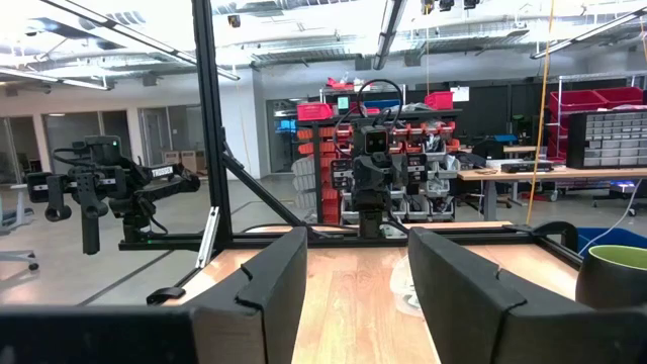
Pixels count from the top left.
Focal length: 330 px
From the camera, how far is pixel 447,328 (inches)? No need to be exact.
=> ~3 in.
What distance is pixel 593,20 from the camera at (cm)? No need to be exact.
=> ~431 cm.
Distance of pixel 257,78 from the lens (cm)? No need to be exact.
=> ~556 cm.
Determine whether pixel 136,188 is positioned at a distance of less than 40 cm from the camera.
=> No.
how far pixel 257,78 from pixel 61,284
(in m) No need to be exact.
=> ~4.06 m.
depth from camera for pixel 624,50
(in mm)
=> ~4705 mm.
